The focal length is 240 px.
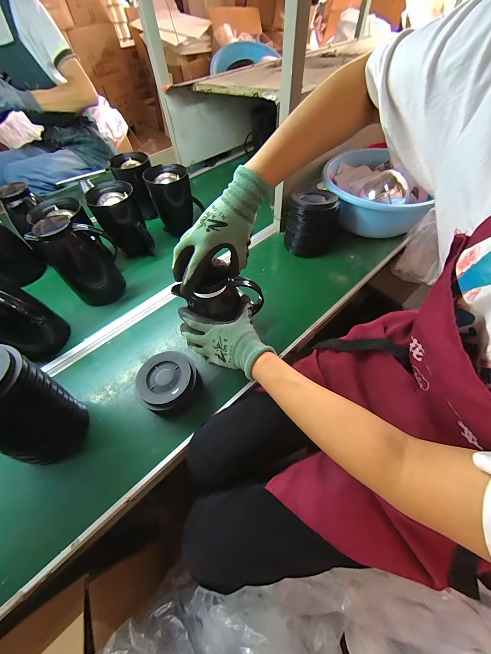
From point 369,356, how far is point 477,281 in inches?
8.96

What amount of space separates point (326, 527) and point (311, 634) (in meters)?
0.218

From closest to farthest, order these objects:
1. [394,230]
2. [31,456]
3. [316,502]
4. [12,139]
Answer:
1. [316,502]
2. [31,456]
3. [394,230]
4. [12,139]

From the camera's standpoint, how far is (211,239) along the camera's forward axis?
32.8 centimetres

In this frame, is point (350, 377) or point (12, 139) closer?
point (350, 377)

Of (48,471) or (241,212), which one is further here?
(48,471)

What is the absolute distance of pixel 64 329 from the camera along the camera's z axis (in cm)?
61.2

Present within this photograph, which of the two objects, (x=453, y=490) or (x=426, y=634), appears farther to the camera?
(x=426, y=634)

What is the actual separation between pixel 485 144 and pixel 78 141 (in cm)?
153.6

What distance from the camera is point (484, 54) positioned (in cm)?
19.7

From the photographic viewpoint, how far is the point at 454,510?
0.185 meters

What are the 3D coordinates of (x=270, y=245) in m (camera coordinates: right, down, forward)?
(0.080, -0.262, 0.758)

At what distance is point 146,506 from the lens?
665 mm

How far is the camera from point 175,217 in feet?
2.770

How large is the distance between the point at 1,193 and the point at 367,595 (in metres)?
1.170

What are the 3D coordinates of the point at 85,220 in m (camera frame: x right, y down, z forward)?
(-0.448, -0.299, 0.659)

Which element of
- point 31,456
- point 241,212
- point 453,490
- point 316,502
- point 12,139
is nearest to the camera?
point 453,490

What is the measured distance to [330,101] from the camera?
297mm

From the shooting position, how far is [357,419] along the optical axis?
267mm

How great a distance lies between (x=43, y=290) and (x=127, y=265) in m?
0.264

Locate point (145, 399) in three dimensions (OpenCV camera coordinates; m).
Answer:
(-0.190, 0.138, 0.446)

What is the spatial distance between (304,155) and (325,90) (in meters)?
0.070

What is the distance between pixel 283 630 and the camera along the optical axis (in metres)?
0.378
